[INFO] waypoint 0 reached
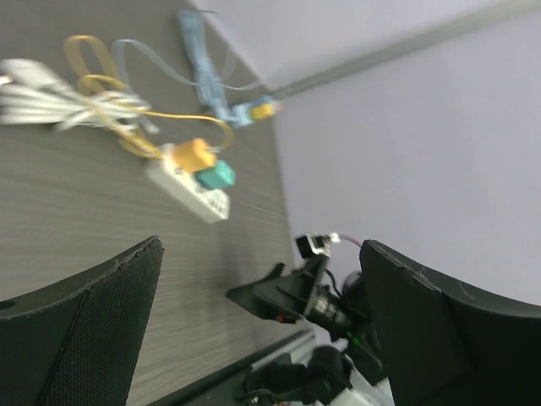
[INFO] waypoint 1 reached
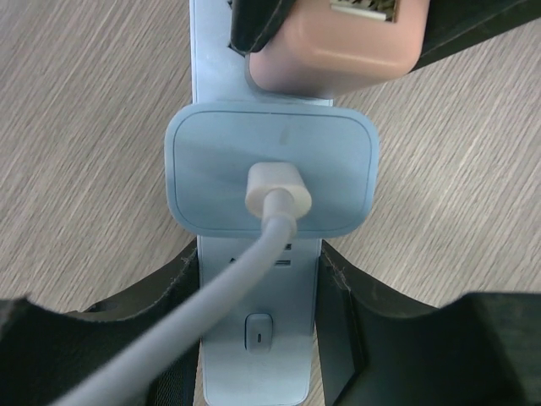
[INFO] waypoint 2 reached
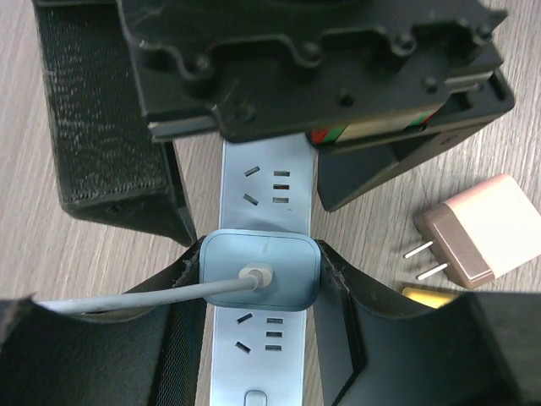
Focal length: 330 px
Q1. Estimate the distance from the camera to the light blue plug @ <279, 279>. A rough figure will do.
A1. 0.11m

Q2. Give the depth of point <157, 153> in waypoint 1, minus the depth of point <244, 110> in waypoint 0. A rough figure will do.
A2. -0.56m

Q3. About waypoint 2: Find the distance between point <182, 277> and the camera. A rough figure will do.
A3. 0.10m

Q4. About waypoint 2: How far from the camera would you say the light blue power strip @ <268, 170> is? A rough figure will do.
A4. 0.16m

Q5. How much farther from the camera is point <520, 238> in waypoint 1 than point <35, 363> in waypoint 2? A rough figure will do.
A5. 0.12m

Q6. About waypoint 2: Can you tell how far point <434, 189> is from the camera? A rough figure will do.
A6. 0.18m

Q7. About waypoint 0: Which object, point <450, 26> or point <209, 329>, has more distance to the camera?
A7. point <450, 26>

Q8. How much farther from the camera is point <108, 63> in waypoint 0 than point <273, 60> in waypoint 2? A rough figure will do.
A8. 0.36m

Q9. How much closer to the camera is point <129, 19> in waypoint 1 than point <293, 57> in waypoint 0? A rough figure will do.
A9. 0.75m

